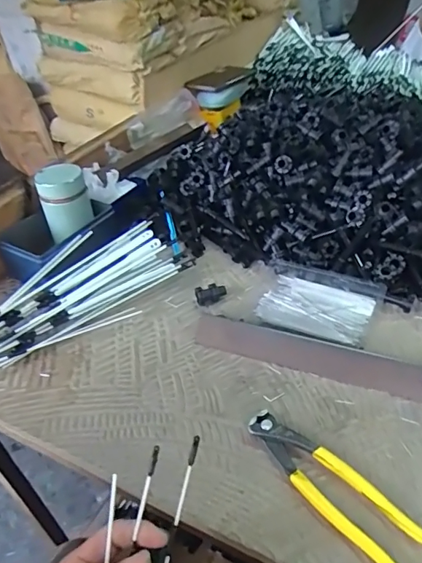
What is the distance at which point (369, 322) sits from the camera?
53.7 cm

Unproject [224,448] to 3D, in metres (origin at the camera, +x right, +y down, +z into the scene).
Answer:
(0.012, 0.154, 0.423)

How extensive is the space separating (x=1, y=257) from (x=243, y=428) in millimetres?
419

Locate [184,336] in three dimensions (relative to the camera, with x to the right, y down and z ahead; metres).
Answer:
(-0.032, 0.065, 0.542)

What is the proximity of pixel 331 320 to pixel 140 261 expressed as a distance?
246mm

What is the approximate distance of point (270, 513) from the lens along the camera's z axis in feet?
1.230

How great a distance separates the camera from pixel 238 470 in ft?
1.330

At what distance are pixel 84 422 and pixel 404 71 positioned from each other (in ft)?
3.633

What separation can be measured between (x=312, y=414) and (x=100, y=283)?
0.293 metres

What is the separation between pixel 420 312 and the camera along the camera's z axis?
1.812 ft

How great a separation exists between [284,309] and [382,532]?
25.9 centimetres

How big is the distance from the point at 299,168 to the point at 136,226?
9.74 inches

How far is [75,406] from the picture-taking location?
469 mm

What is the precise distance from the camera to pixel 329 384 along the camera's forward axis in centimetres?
47.5

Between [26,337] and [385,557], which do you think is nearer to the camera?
[385,557]

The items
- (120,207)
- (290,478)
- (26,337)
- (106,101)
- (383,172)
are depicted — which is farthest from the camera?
(106,101)

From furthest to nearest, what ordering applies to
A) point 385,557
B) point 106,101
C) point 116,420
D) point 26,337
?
1. point 106,101
2. point 26,337
3. point 116,420
4. point 385,557

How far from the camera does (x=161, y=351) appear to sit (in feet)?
1.725

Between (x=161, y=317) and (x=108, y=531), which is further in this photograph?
(x=161, y=317)

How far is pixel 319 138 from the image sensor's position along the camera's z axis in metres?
0.660

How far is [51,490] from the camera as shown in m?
1.280

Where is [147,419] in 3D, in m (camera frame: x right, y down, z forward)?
(-0.062, 0.136, 0.453)

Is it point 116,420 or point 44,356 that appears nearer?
point 116,420
